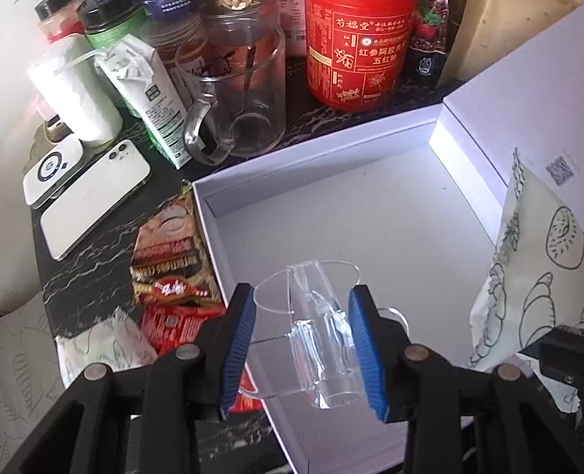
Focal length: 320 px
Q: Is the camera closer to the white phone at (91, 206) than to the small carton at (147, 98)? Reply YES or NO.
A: NO
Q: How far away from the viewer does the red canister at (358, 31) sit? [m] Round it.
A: 0.21 metres
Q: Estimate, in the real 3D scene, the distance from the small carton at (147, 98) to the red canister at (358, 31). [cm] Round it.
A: 18 centimetres
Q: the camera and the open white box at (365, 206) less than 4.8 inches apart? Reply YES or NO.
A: NO
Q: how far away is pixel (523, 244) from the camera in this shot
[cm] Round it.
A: 9 centimetres
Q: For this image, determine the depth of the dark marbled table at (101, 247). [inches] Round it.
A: 11 inches
